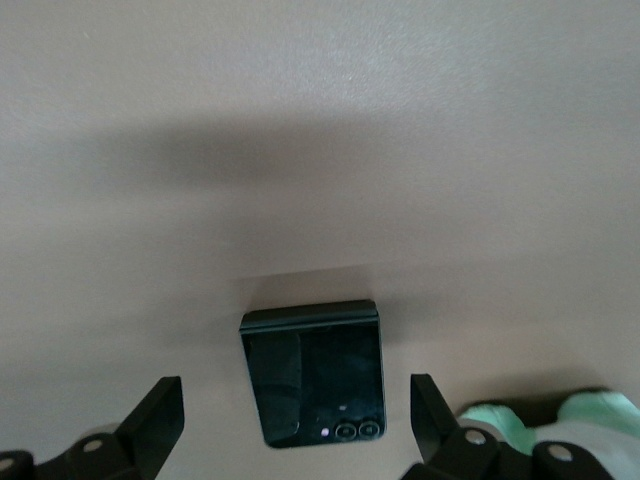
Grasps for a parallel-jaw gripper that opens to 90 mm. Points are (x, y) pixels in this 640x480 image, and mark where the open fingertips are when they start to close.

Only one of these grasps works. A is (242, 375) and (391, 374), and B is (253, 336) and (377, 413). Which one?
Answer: A

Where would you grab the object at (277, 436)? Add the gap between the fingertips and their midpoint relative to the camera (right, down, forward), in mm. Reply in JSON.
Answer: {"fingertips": [[239, 381], [396, 367]], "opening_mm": 90, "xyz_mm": [-3, 76, 221]}

